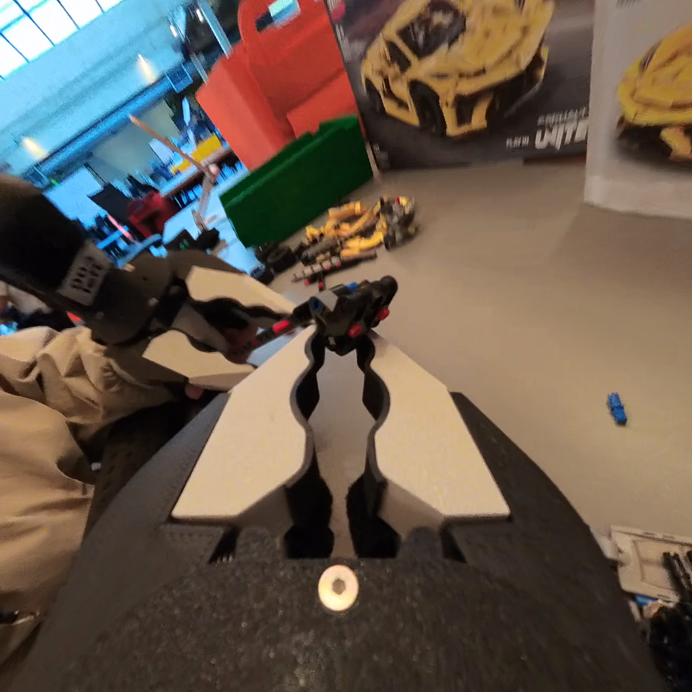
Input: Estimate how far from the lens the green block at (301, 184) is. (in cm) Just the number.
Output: 59.6
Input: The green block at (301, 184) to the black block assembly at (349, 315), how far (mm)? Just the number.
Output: 568
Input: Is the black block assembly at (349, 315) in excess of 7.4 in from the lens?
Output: No.
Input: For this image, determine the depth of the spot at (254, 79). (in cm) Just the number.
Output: 67.4
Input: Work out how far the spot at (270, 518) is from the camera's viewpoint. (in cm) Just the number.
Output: 6.5
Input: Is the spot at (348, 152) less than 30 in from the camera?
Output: Yes.
